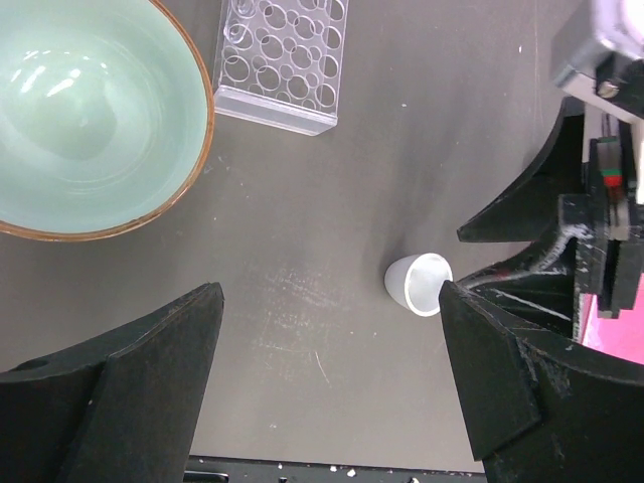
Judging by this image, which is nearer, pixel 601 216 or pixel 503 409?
pixel 503 409

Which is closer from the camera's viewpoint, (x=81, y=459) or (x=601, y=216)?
(x=81, y=459)

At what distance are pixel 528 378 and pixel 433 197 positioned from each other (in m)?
0.266

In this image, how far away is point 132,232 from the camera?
0.231 metres

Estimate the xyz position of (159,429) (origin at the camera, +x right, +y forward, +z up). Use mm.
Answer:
(-41, 96, -46)

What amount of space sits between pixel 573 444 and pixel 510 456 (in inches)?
1.05

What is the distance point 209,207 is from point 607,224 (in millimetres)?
212

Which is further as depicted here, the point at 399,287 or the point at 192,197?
the point at 399,287

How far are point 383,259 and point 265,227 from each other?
10.1 cm

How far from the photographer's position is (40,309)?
211mm

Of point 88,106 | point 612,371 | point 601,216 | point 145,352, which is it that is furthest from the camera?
point 88,106

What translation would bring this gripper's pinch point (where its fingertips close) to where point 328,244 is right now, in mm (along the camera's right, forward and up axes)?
(0, 141, 18)

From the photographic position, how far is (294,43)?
0.243 m

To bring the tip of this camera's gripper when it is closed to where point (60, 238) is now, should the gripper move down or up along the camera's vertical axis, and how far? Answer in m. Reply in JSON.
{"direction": "up", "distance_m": 0.020}

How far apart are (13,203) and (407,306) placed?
234 mm

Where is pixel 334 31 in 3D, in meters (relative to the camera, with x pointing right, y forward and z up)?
(0.005, 0.254, 0.137)

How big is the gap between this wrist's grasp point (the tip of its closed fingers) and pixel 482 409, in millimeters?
65

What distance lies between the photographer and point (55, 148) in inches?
7.61

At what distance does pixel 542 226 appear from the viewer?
10.27 inches

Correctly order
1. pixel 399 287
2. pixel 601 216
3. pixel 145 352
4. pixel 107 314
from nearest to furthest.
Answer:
1. pixel 145 352
2. pixel 601 216
3. pixel 107 314
4. pixel 399 287

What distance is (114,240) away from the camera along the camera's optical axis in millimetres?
226

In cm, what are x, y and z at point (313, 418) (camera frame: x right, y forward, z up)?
(-1.0, 28.7, -12.9)

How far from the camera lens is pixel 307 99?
246mm

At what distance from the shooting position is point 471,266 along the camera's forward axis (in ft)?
1.168

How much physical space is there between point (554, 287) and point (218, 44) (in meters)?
0.240

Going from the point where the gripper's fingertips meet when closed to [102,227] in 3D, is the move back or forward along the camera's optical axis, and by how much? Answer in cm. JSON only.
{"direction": "forward", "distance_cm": 2.2}

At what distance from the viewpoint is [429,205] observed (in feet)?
1.091
